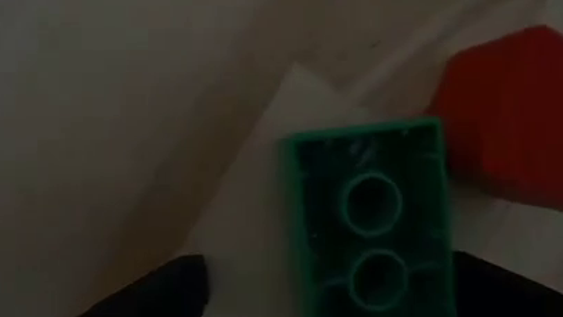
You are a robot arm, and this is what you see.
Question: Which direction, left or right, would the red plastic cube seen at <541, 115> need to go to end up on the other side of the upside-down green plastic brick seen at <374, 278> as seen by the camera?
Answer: left

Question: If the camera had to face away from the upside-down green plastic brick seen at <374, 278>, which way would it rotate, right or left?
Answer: left

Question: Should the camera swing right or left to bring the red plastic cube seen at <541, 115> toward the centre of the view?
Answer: right

